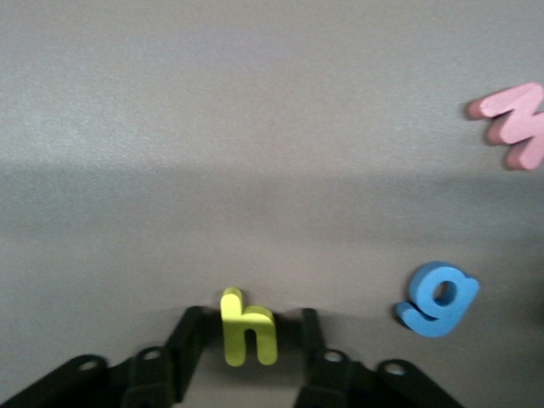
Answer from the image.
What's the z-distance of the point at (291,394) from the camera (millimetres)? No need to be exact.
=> Depth: 157 mm.
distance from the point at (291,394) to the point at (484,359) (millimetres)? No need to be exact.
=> Straight line: 91 mm.
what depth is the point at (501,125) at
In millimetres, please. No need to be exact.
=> I'd say 137 mm.
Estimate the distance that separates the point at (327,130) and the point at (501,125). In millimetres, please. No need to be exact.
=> They're about 70 mm apart.
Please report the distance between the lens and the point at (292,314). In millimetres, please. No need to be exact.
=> I'd estimate 153 mm.
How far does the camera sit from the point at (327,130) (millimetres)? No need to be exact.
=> I'd say 144 mm.
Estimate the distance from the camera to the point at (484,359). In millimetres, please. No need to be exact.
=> Maybe 154 mm.
